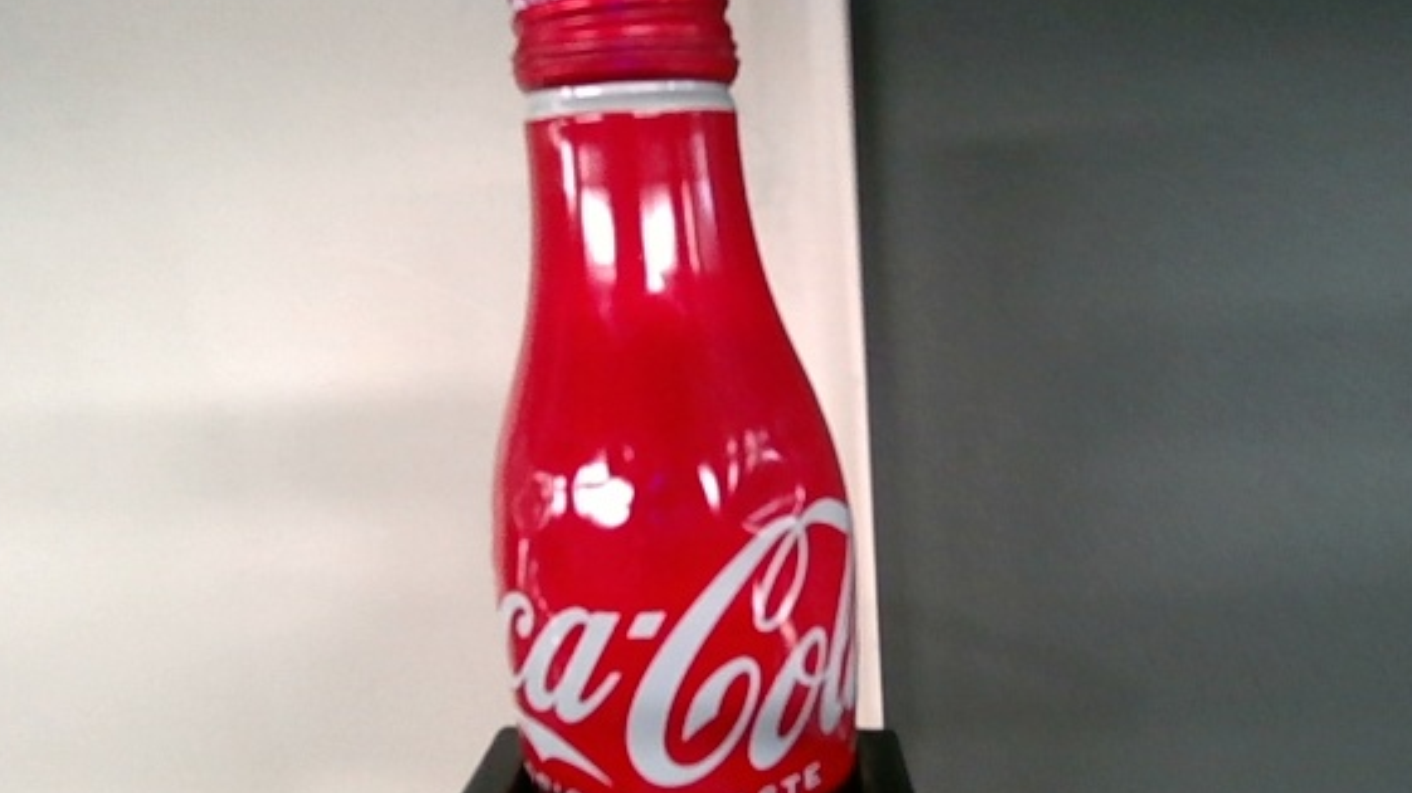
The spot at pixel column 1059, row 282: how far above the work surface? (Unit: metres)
0.000
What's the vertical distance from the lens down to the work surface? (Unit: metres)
0.264
